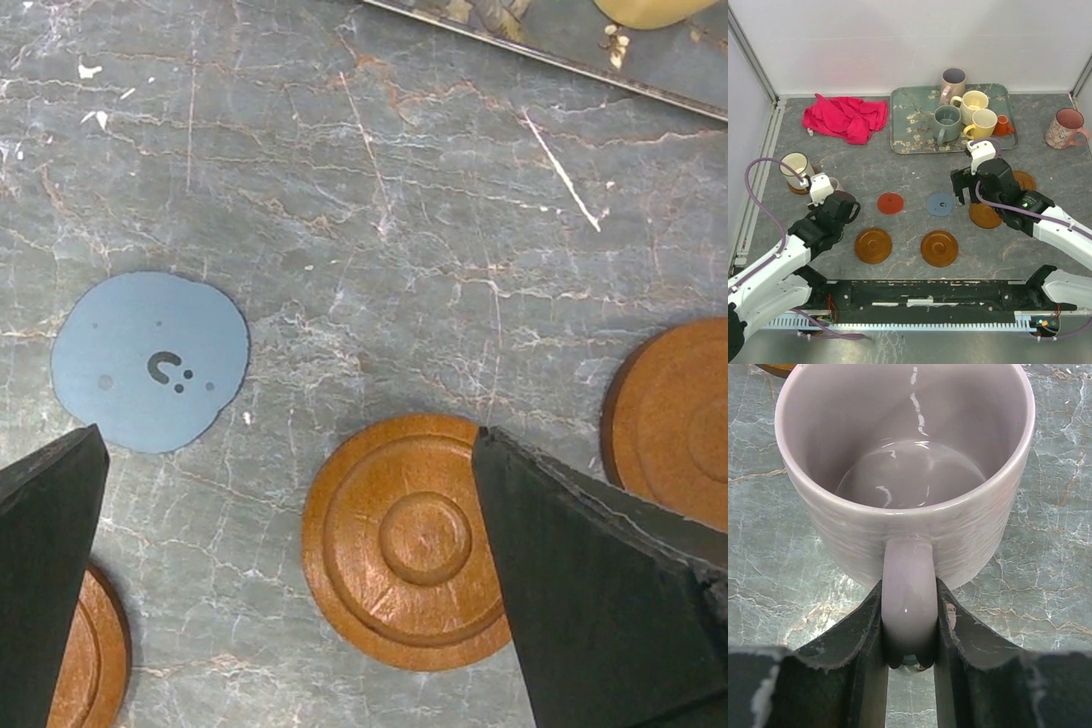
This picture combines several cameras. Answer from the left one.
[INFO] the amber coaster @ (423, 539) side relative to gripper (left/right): right
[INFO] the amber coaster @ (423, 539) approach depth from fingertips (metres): 0.041
